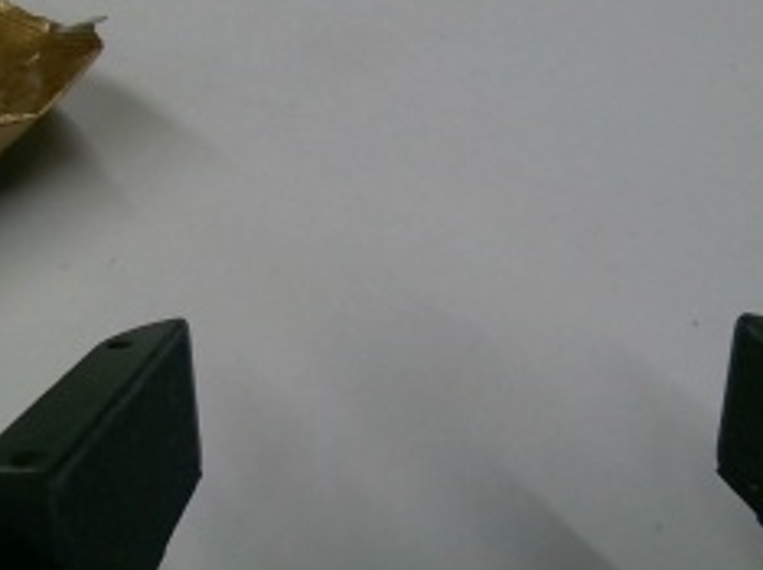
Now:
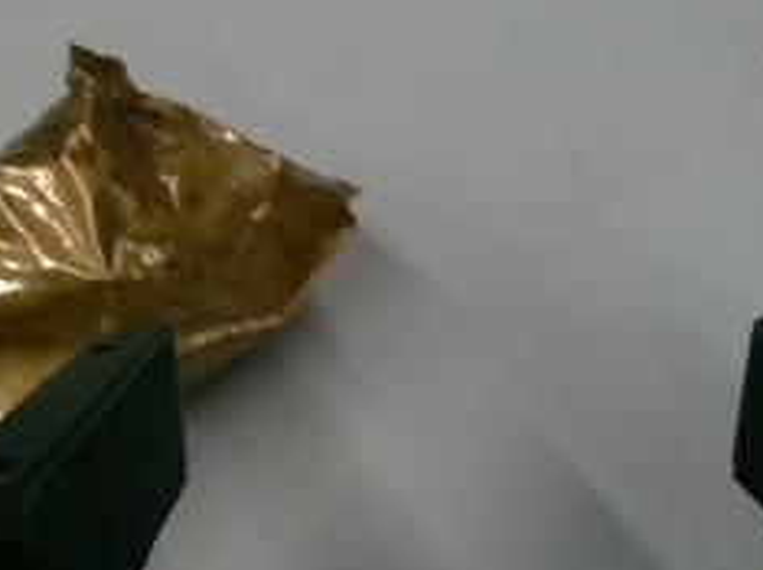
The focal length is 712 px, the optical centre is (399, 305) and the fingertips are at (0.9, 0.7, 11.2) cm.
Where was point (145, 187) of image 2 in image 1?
out of view
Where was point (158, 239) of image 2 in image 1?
out of view
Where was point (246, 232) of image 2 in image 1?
[15, 75]
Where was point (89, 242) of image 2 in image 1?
out of view
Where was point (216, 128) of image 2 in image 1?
out of view
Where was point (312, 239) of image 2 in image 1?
[67, 66]
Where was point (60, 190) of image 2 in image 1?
out of view
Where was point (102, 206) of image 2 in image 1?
out of view
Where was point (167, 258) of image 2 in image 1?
out of view
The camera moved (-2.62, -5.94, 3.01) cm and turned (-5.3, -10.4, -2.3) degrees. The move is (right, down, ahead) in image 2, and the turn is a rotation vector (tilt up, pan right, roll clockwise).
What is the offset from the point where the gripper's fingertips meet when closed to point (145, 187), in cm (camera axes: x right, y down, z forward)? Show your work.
Match in image 1: out of view, so can't triangulate
Depth ≈ 15.3 cm
Right of the camera = (x - centre x) · depth / focal length = (145 - 399) · 15.3 / 712 = -5.5 cm
Down from the camera = (y - centre y) · depth / focal length = (187 - 305) · 15.3 / 712 = -2.5 cm
Offset = (right, down, depth) - fingertips = (-5.5, -2.5, 15.3) - (0.9, 0.7, 11.2) = (-6.4, -3.2, 4.1) cm
Between the fingers? no
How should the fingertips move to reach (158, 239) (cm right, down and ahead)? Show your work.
Match in image 1: out of view, so can't triangulate
Depth ≈ 14.7 cm
Right of the camera = (x - centre x) · depth / focal length = (158 - 399) · 14.7 / 712 = -5.0 cm
Down from the camera = (y - centre y) · depth / focal length = (239 - 305) · 14.7 / 712 = -1.4 cm
Offset = (right, down, depth) - fingertips = (-5.0, -1.4, 14.7) - (0.9, 0.7, 11.2) = (-5.9, -2.1, 3.5) cm
Between the fingers? no
